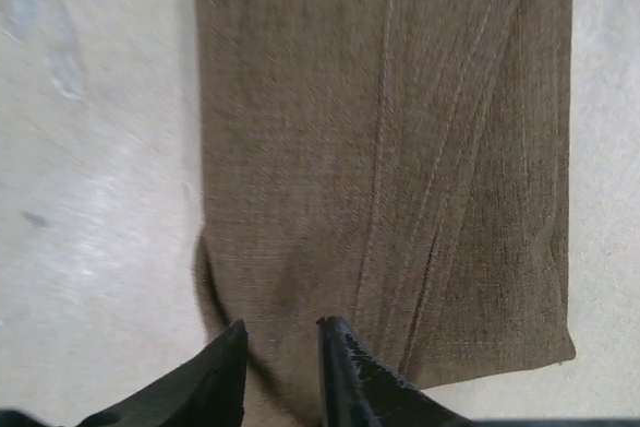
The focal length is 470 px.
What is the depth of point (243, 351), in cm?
11.8
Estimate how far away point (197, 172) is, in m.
0.19
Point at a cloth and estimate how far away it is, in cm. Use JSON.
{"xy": [386, 87], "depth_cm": 17.2}
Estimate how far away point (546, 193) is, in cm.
19.0
